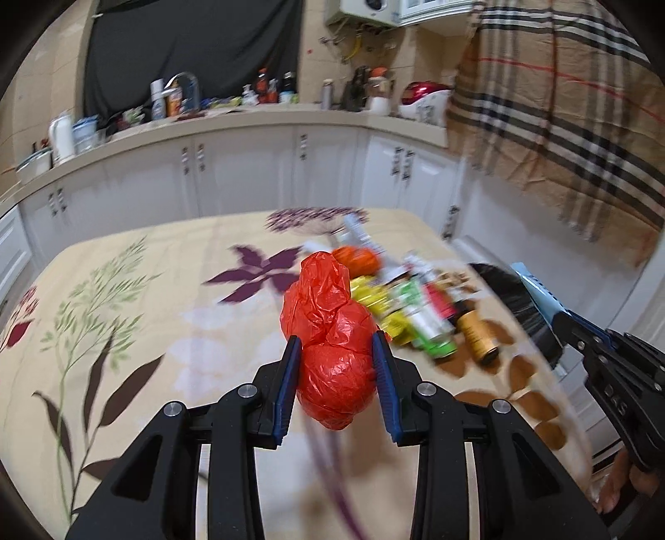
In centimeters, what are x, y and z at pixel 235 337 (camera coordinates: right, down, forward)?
(-9.0, 5.2, 21.2)

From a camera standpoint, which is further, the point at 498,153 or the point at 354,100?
the point at 354,100

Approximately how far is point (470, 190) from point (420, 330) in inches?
23.99

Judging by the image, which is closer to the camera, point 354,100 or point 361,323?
point 361,323

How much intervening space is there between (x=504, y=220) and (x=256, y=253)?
1.979 ft

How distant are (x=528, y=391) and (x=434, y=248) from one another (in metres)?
0.24

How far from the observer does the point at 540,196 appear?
386 mm

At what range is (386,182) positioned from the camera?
3.362 ft

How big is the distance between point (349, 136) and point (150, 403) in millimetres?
1191

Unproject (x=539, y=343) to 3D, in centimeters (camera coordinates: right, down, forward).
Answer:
(38.9, 12.3, 36.1)

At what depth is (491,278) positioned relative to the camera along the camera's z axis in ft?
1.58

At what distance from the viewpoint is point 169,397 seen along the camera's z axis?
6.01 inches

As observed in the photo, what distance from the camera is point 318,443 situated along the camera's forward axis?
0.15 metres

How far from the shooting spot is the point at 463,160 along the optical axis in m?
0.63

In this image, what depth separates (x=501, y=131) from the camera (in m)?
0.43

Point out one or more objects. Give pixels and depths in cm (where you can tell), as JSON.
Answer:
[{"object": "crumpled red plastic bag", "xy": [328, 332], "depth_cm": 11.8}, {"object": "checked cloth", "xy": [561, 116]}, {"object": "brown bottle", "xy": [476, 332], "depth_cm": 20.9}, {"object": "cluttered counter", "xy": [233, 112]}, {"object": "flowered tablecloth", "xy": [146, 299], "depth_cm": 23.1}]

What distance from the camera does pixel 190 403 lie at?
6.04 inches
